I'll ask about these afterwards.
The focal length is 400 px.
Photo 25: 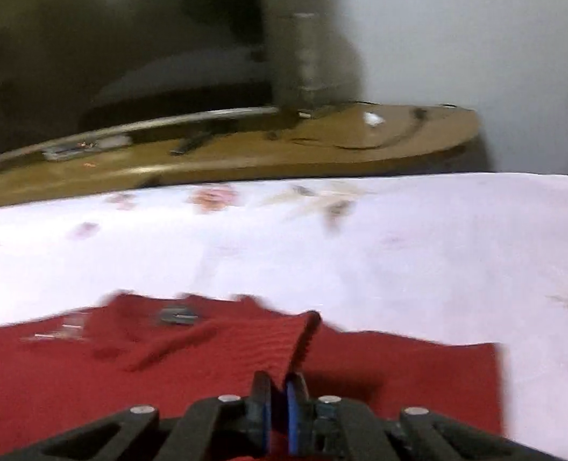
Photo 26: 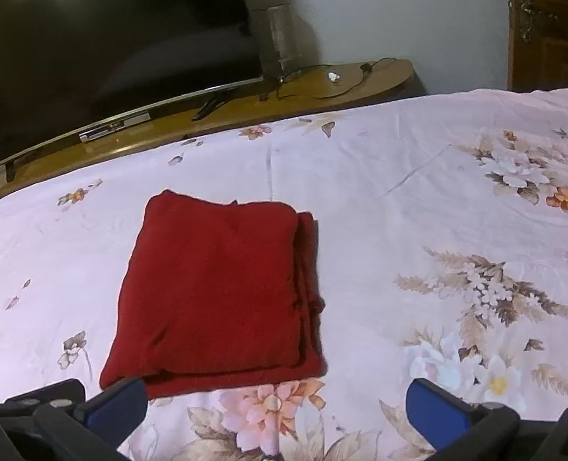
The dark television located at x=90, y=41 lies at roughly 1.056 metres from the camera.
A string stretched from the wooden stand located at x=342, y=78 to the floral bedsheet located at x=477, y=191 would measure 0.828 metres.
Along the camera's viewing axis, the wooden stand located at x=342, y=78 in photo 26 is 1.231 metres out.
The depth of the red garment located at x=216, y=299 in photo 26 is 0.386 metres.
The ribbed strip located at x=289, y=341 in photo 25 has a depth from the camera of 0.155 metres.
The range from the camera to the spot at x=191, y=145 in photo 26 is 0.812 metres.
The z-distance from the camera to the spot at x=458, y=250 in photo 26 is 0.444 metres.
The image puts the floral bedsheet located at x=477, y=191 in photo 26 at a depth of 0.532 metres.
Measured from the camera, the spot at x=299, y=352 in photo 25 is 0.152 metres away.
